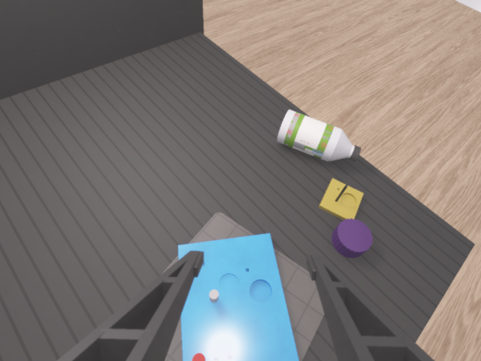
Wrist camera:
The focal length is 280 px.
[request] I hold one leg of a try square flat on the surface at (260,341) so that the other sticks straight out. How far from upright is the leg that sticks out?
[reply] 0 degrees.
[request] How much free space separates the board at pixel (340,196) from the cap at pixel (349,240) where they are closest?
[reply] 0.6 centimeters.
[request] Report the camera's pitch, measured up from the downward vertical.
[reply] 35 degrees.
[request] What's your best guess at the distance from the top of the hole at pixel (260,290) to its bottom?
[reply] 0.8 centimeters.
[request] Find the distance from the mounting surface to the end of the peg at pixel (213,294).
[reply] 2.5 centimeters.
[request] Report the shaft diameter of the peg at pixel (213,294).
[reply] 1.2 centimeters.
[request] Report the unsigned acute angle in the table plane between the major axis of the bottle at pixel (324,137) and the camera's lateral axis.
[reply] 24 degrees.
